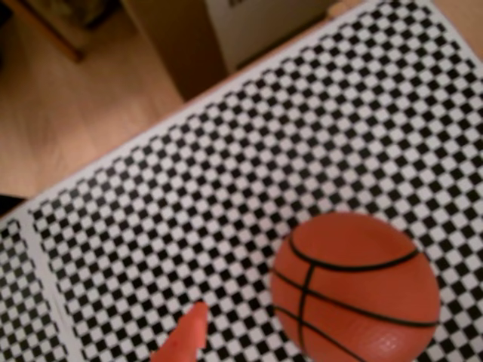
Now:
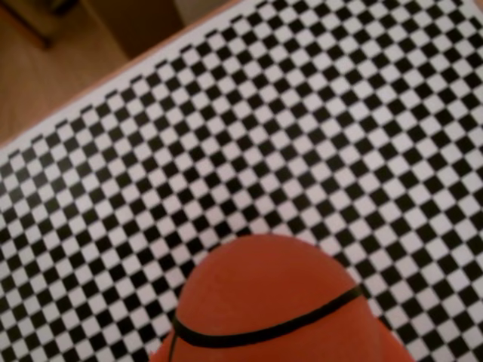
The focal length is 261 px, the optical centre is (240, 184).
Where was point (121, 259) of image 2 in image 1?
[180, 250]
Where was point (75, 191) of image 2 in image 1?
[146, 199]
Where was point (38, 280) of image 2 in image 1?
[117, 265]
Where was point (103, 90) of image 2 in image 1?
[165, 124]
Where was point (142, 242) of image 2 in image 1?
[195, 238]
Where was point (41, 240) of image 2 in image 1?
[120, 235]
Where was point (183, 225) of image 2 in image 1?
[225, 226]
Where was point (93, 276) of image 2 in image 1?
[159, 262]
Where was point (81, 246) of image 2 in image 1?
[150, 240]
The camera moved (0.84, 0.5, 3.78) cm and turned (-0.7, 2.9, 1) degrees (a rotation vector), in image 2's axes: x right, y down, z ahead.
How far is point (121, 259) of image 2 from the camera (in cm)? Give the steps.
In image 1: (180, 250)
Lens distortion: small
With the camera's turn undone = (180, 250) rotated by (0.7, -2.9, -1) degrees = (167, 249)
Disparity in x = 167 − 121 = 46 px
Pixels from centre = 167 − 240 = -73 px
Depth = (focal length × move right − pixels from centre × move ahead) / disparity = (261 × 0.84 − (-73) × 3.78) / 46 = (219.24 − (-275.94)) / 46 = 495.18 / 46 = 10.8 cm
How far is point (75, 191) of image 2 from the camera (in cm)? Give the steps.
In image 1: (146, 199)
Lens distortion: small
With the camera's turn undone = (146, 199) rotated by (0.7, -2.9, -1) degrees = (131, 198)
Disparity in x = 131 − 75 = 56 px
Pixels from centre = 131 − 240 = -109 px
Depth = (focal length × move right − pixels from centre × move ahead) / disparity = (261 × 0.84 − (-109) × 3.78) / 56 = (219.24 − (-412.02)) / 56 = 631.26 / 56 = 11.3 cm
